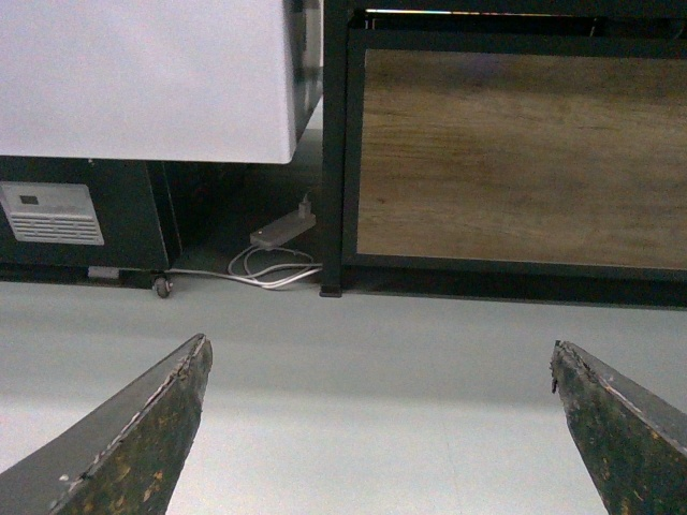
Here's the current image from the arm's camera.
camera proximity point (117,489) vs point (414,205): point (117,489)
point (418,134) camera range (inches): 33
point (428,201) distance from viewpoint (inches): 36
